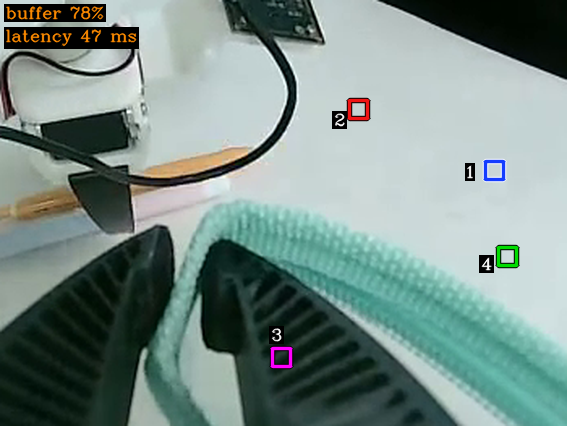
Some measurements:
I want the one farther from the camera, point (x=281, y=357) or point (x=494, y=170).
point (x=494, y=170)
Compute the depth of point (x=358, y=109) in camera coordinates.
about 381 mm
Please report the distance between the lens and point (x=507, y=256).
about 351 mm
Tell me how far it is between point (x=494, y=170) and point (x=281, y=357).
about 292 mm
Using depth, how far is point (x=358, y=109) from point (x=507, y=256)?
about 103 mm
